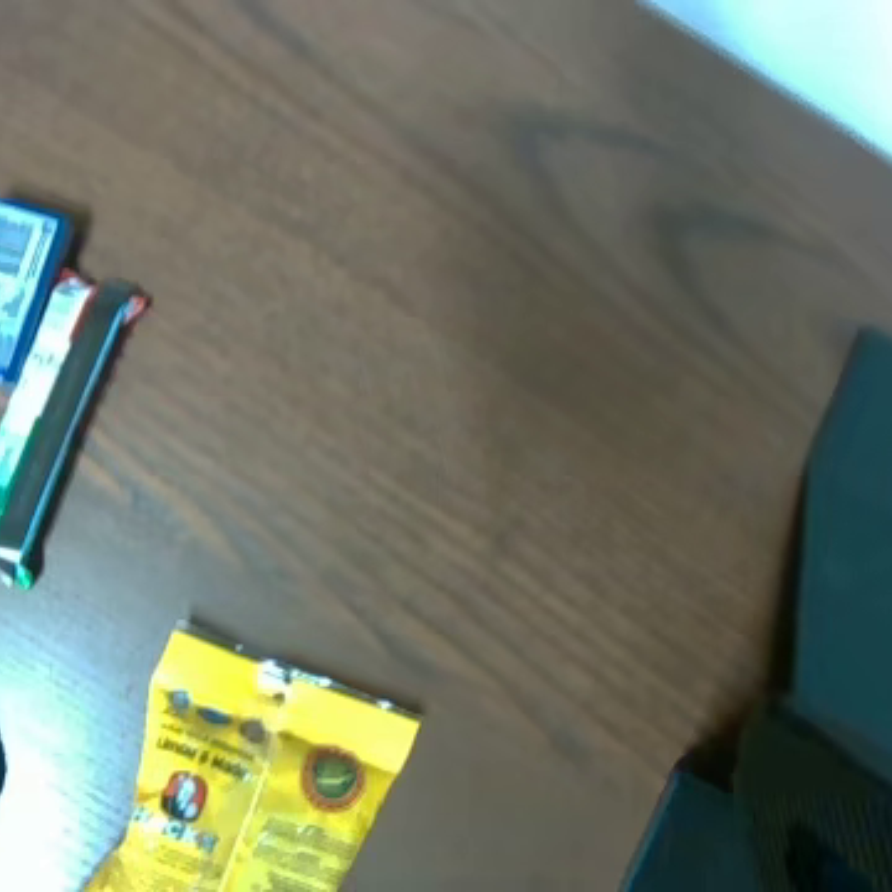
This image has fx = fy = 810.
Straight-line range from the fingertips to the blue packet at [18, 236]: 316 millimetres.
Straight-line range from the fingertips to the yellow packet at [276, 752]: 262 millimetres.
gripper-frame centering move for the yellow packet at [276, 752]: 37 millimetres to the left, then 191 millimetres down.
